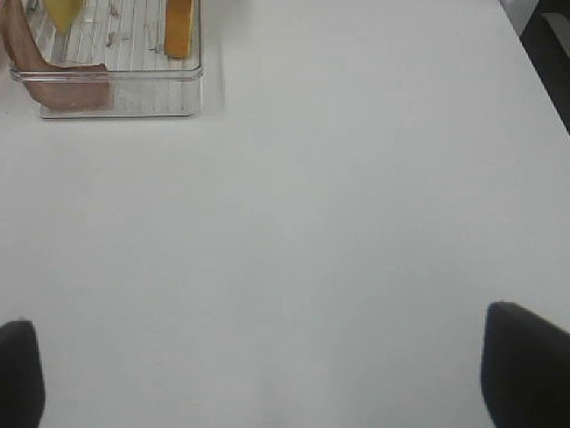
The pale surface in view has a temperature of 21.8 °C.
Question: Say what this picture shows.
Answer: It shows a largely empty pale surface with part of a container of yellow, orange and brownish items at the top left, and dark gripper tips at the lower left and right edges.

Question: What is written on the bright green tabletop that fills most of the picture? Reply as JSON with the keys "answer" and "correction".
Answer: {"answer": null, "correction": "The surface is white or pale grey, not bright green, and no writing is visible on it."}

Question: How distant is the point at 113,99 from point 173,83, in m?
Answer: 0.046 m

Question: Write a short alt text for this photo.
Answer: A mostly bare white surface with a wire-sided container holding a few items in the upper left corner.

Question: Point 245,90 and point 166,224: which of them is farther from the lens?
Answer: point 245,90

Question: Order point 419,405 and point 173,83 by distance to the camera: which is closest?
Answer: point 419,405

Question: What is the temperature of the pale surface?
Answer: 21.8 °C

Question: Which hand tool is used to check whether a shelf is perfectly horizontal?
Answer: A spirit level

